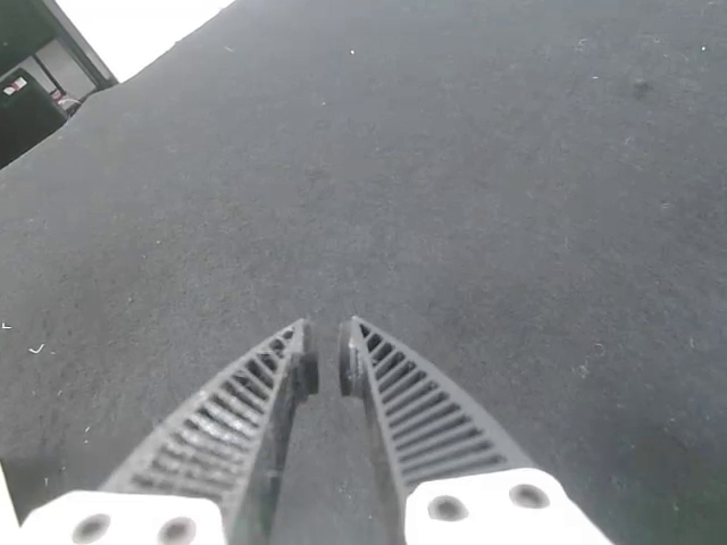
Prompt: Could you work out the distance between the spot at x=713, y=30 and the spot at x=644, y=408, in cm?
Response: 18.8

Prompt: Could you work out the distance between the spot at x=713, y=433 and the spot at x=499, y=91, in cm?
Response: 17.8

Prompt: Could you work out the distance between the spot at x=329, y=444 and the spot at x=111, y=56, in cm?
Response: 294.9

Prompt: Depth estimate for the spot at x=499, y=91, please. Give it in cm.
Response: 26.2

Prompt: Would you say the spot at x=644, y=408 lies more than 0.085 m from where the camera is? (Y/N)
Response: Y

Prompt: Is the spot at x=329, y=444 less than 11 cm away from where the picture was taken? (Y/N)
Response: N

